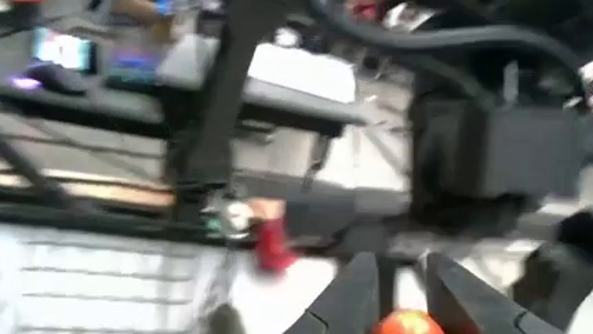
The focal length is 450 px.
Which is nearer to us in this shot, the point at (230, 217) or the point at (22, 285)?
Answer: The point at (22, 285) is the nearer one.
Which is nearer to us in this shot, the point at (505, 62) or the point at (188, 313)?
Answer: The point at (505, 62) is the nearer one.
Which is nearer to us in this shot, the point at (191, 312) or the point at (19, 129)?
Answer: The point at (191, 312) is the nearer one.
